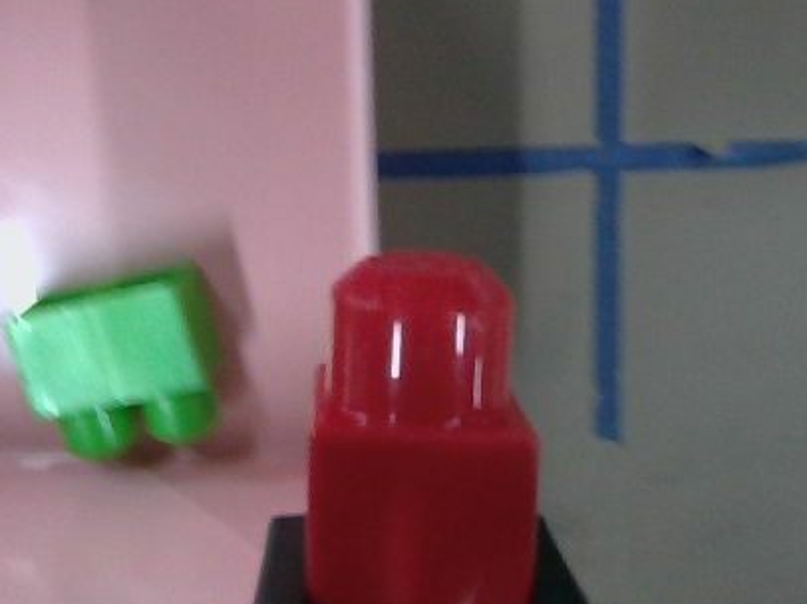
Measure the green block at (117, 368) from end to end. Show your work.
Actual size: about 6.9 cm
Edge pixels: (26, 389), (220, 345)
Size in the image = sqrt((220 - 26)^2 + (389 - 345)^2) = 199 px
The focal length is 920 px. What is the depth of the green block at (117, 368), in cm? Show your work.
Distance from the camera = focal length * actual size / size in the image = 920 * 6.9 / 199 = 31.9 cm
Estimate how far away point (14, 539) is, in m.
0.306
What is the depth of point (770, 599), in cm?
35.1
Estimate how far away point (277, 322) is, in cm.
34.5
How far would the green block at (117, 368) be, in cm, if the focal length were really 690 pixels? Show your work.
Distance from the camera = focal length * actual size / size in the image = 690 * 6.9 / 199 = 23.9 cm
